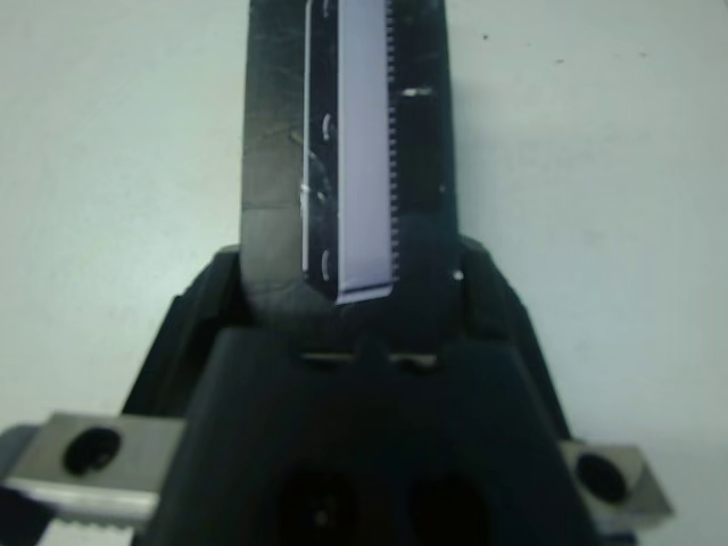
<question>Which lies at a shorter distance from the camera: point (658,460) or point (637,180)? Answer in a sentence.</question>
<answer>Looking at point (658,460) and point (637,180), the camera sits closer to point (658,460).</answer>
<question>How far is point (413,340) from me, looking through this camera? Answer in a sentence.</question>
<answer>The camera's distance to point (413,340) comes out to 8.1 cm.</answer>
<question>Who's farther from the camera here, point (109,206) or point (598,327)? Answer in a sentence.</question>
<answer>Of point (109,206) and point (598,327), the one farther from the camera is point (109,206).</answer>
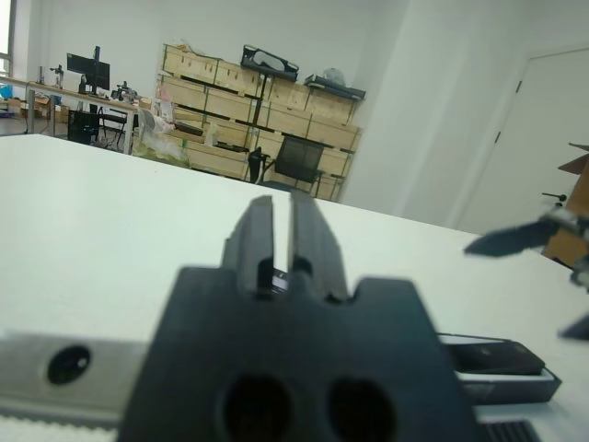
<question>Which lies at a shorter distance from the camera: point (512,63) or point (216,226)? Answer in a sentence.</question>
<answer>Looking at point (512,63) and point (216,226), the camera sits closer to point (216,226).</answer>
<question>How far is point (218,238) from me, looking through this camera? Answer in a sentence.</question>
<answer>The camera's distance to point (218,238) comes out to 34.3 cm.</answer>
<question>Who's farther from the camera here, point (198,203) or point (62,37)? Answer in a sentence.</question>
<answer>Of point (198,203) and point (62,37), the one farther from the camera is point (62,37).</answer>
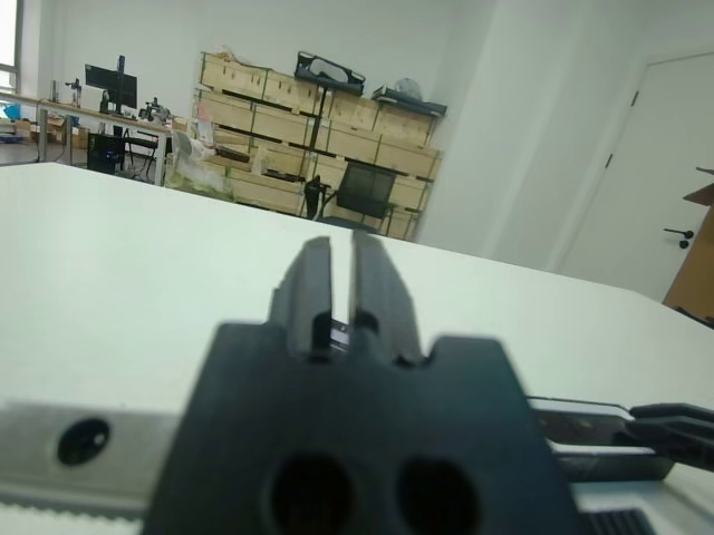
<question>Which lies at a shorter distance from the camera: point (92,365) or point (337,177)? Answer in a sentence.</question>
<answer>Looking at point (92,365) and point (337,177), the camera sits closer to point (92,365).</answer>
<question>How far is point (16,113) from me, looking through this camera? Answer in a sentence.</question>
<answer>The camera's distance to point (16,113) comes out to 372.5 cm.</answer>
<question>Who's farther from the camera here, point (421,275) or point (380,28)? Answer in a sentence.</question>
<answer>Of point (421,275) and point (380,28), the one farther from the camera is point (380,28).</answer>
